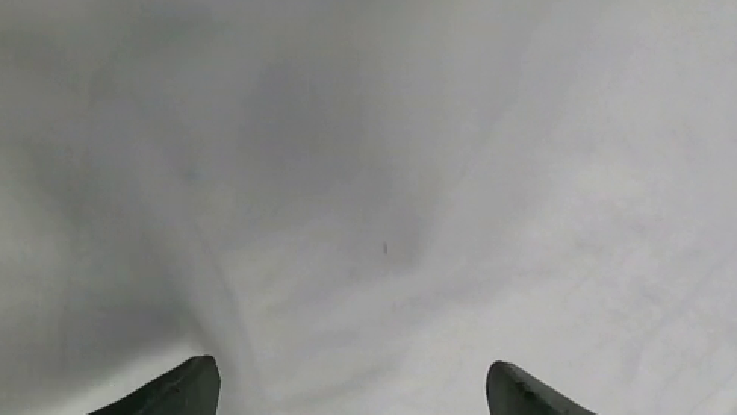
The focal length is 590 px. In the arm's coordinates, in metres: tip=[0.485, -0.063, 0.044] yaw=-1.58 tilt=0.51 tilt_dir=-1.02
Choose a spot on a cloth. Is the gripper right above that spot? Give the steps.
Cloth: at (362, 164)
Going straight down, the gripper lands at: (308, 307)
Offset right in the picture ≈ 0.016 m
Offset up in the picture ≈ 0.041 m
Picture right, in the arm's axes = (cos(yaw), sin(yaw)) = (cos(-1.58), sin(-1.58)) = (-0.009, -1.000)
Picture up, in the arm's axes = (-sin(yaw), cos(yaw)) = (1.000, -0.009)
Move = offset right * picture right + offset up * picture up = 0.016 * (-0.009, -1.000) + 0.041 * (1.000, -0.009) = (0.041, -0.016) m
Goal = tip + move = (0.485, -0.063) + (0.041, -0.016) = (0.526, -0.079) m
Length of the move = sqrt(0.041^2 + (-0.016)^2) = 0.044 m
Lined up (within 0.02 m)? 0.044 >= 0.02, so no
